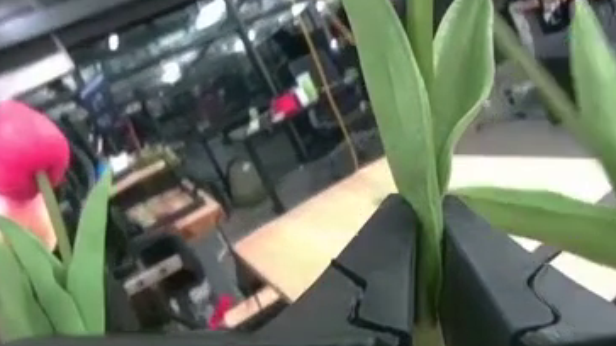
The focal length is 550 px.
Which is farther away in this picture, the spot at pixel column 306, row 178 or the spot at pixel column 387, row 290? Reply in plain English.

Of the pair the spot at pixel column 306, row 178 and the spot at pixel column 387, row 290, the one farther out is the spot at pixel column 306, row 178.

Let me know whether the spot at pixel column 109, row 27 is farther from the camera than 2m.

Yes.

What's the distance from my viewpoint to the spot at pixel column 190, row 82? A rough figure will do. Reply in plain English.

The distance from the camera to the spot at pixel column 190, row 82 is 4.5m.

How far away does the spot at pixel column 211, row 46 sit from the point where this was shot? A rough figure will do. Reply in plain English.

The camera is separated from the spot at pixel column 211, row 46 by 4.5m.

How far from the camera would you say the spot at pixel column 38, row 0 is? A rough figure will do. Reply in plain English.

The depth of the spot at pixel column 38, row 0 is 4.3m.

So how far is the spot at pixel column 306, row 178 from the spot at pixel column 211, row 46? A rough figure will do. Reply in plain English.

As the crow flies, the spot at pixel column 306, row 178 to the spot at pixel column 211, row 46 is 1.3m.

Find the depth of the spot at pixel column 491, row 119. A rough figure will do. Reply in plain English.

In camera coordinates, the spot at pixel column 491, row 119 has a depth of 4.2m.

